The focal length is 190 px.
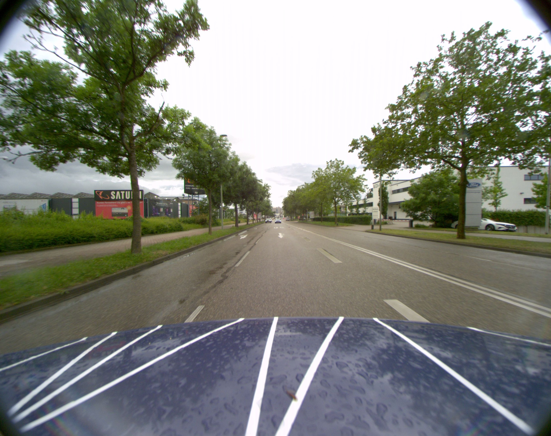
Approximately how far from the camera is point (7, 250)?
319 inches

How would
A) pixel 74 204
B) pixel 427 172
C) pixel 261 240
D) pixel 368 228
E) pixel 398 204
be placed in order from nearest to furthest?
pixel 261 240 < pixel 427 172 < pixel 368 228 < pixel 74 204 < pixel 398 204

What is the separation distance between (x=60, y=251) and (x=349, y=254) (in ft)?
46.0

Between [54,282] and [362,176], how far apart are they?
40212mm

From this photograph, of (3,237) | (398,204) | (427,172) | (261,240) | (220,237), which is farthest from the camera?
(398,204)

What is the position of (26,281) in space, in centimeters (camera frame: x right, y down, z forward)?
(-588, 143, 454)

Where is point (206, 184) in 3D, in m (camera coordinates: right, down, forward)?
(-5.57, -2.84, 15.38)

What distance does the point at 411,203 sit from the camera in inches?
858

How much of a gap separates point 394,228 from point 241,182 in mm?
21262

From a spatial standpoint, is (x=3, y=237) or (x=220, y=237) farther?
(x=220, y=237)

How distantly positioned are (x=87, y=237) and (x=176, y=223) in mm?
10625

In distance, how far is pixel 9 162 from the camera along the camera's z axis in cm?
662

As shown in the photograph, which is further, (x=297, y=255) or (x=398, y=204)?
(x=398, y=204)

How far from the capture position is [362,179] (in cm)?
3587

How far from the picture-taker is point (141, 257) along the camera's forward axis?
7483mm

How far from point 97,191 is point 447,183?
47.7m

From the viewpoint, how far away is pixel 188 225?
28728mm

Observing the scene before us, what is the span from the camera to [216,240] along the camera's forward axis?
48.6 feet

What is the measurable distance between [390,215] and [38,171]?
58297 millimetres

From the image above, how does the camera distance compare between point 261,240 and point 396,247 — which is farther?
point 261,240

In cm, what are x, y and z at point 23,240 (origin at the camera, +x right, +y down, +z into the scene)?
(-1123, 89, 859)

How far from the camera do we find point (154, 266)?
7.34 m

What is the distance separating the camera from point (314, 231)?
2097cm
